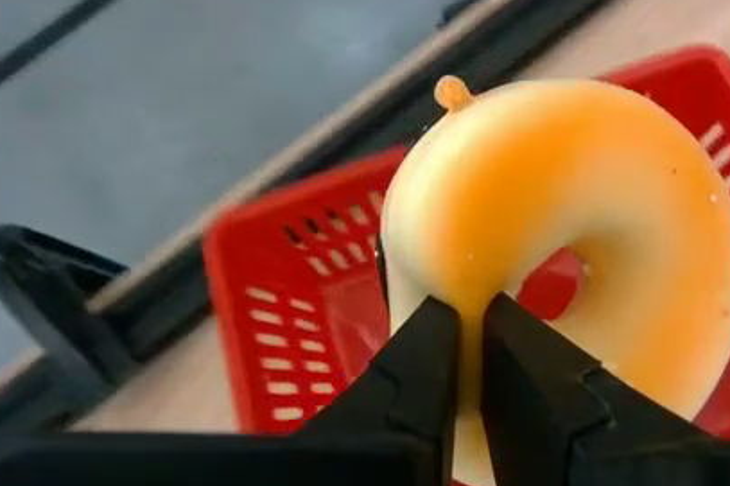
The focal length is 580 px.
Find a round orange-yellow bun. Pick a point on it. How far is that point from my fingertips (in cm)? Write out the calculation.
Where the fingertips would meet: pixel (462, 318), depth ~ 11.0 cm
Round orange-yellow bun: pixel (556, 165), depth ~ 10.7 cm
Ahead = object depth - fingertip depth = 10.7 - 11.0 = -0.3 cm
Right of the fingertips ~ 1.7 cm
Down from the fingertips ~ -2.9 cm
Total distance = sqrt(ahead**2 + right**2 + down**2) = sqrt((-0.3)**2 + 1.7**2 + (-2.9)**2) = 3.4 cm
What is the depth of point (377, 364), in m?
0.07
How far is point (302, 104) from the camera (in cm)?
120.2
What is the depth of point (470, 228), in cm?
10.4
